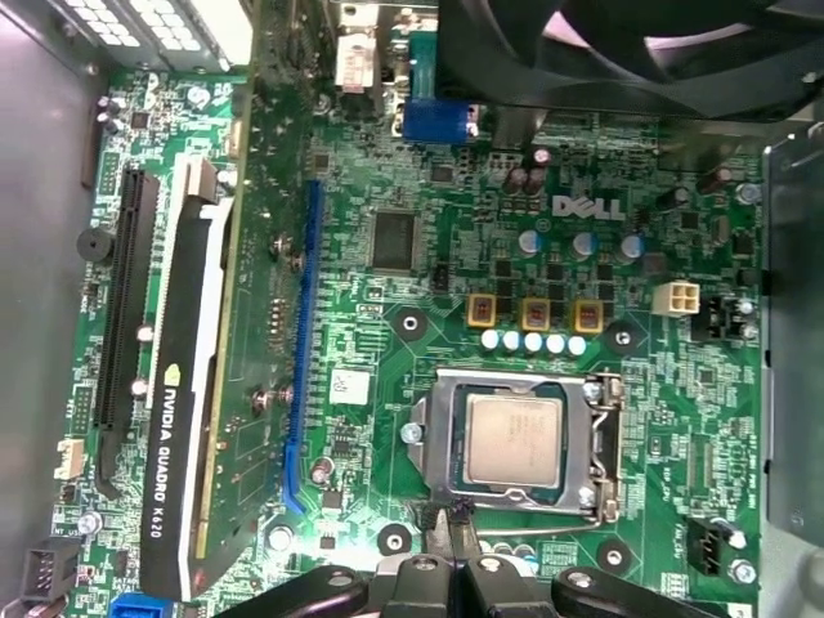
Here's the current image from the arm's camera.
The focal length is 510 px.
**Taking depth into account, what's the distance between the black fan @ x=644, y=53 and the cpu @ x=514, y=439? Answer in metres. Digits only.**
0.118

**Not the pixel distance, the real one: how far is the green motherboard @ x=425, y=168 from the graphics card @ x=193, y=386? Answer in metres. Digits only.**
0.116

**In the real world, how wide is the cpu? Answer in metres. Digits only.**
0.032

